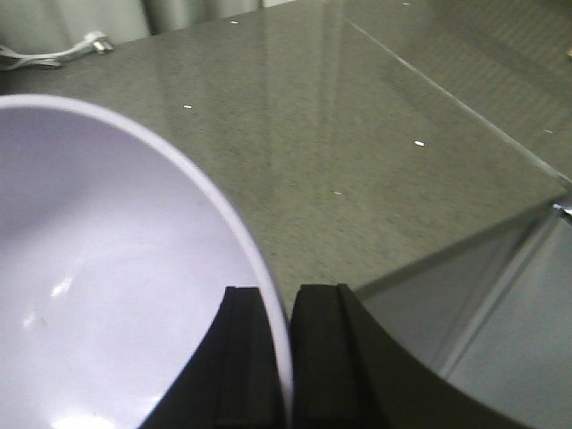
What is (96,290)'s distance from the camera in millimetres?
152

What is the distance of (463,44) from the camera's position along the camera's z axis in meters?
0.800

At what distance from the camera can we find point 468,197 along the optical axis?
1.805ft

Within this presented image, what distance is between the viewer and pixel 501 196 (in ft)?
1.812

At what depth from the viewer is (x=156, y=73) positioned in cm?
75.2

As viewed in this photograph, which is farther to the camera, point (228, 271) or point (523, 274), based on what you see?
point (523, 274)

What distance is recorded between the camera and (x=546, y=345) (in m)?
0.678

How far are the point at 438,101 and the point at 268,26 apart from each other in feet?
1.217

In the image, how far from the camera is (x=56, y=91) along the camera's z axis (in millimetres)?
718

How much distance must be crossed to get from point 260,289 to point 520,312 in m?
0.708

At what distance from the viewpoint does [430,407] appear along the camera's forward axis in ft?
0.213

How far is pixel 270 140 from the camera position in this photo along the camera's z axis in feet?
2.062

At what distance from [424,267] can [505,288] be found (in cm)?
24.6

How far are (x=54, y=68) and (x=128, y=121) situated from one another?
2.519ft

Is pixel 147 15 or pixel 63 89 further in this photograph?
pixel 147 15

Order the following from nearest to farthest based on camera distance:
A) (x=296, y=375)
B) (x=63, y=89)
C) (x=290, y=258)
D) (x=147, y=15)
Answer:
1. (x=296, y=375)
2. (x=290, y=258)
3. (x=63, y=89)
4. (x=147, y=15)

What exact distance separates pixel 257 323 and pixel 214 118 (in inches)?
23.71

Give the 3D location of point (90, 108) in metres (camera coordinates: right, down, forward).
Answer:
(-0.049, -0.023, 0.111)

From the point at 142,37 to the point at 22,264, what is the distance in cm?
75.3

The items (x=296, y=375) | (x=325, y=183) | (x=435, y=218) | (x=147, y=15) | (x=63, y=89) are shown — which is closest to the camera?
(x=296, y=375)

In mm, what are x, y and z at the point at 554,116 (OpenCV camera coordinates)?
(378, -120, 637)

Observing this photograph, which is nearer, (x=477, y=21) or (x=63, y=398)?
(x=63, y=398)

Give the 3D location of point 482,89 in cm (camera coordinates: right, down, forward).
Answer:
(30.5, -17.5, 70.4)
